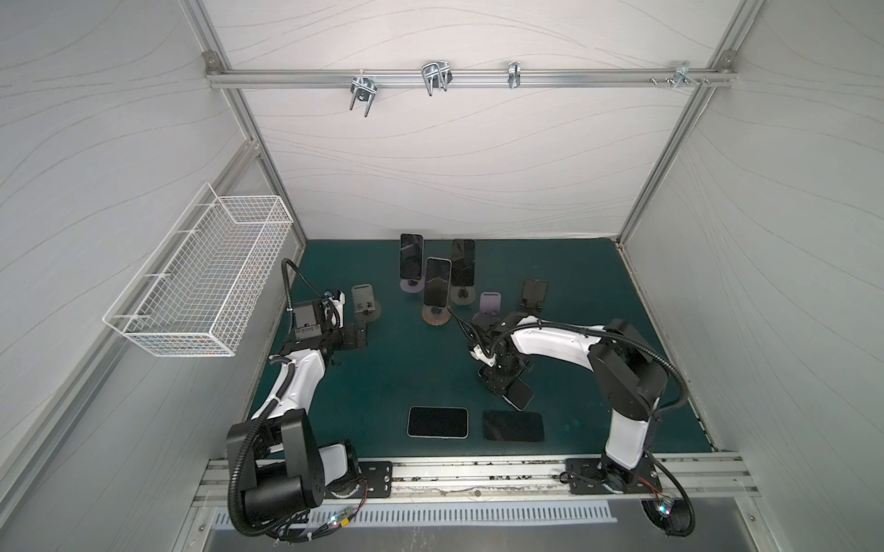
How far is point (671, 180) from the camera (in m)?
1.03
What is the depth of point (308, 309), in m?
0.69
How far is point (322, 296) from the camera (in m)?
0.78
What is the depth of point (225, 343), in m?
0.58
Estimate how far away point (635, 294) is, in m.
1.10
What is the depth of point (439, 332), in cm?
102.9
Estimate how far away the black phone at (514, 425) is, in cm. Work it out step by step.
True span ≈ 14.9 cm
Edges: (484, 425), (543, 425)
Span in pixels = 543 - 484 = 59 px
Focal length ≈ 340 px
Distance = focal length * true span / span in pixels = 340 * 14.9 / 59 = 85.9 cm
